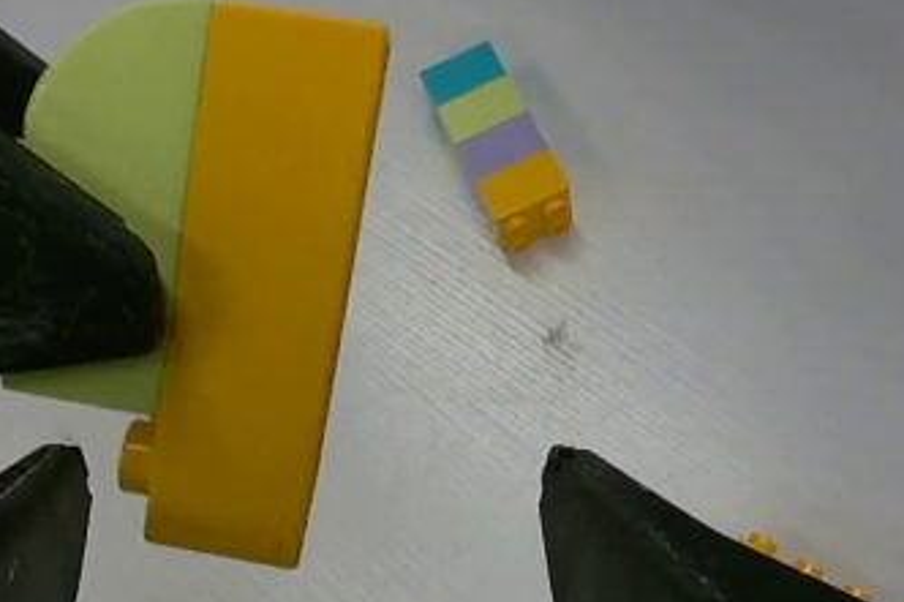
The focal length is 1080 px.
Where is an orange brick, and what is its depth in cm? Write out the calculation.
Position in the image: (260, 284)
Edges: (201, 551), (308, 17)
Apparent size = sqrt((308 - 201)**2 + (551 - 17)**2) = 545 px
Real size ~ 6.1 cm
Distance from the camera = focal length * real size / apparent size = 1080 * 6.1 / 545 = 12.1 cm
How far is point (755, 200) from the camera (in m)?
0.419
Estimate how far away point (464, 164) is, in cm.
45.5
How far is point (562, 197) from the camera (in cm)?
41.1
